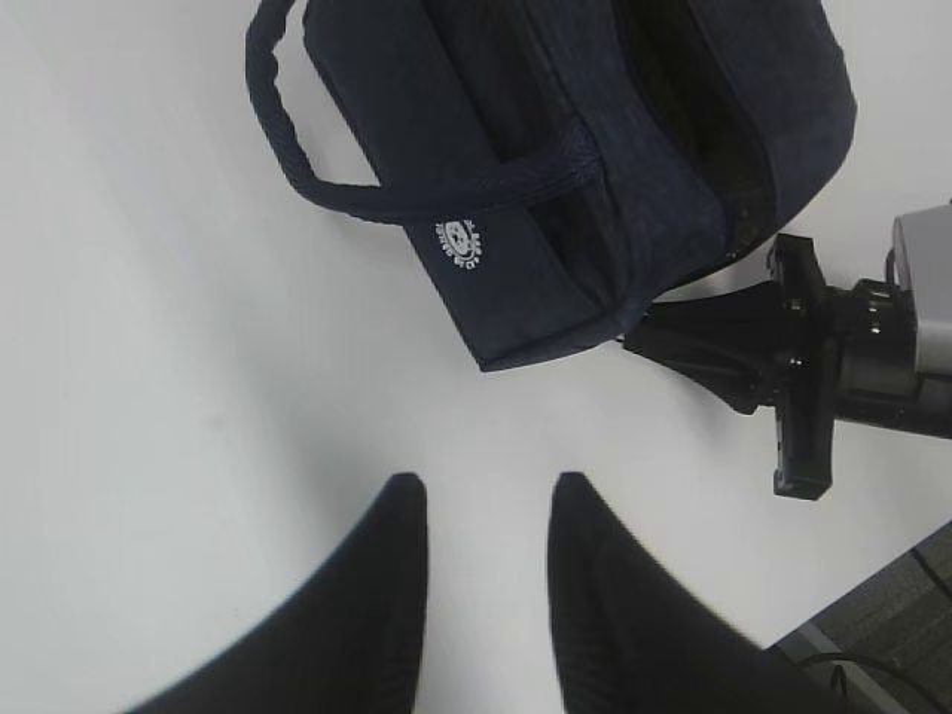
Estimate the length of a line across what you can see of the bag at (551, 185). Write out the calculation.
Real span: about 20.7 cm
Endpoints: (292, 185), (823, 185)
Apparent span = 823 - 292 = 531 px
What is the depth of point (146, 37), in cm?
39.9
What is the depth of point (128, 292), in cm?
38.1
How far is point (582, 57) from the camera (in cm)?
24.9
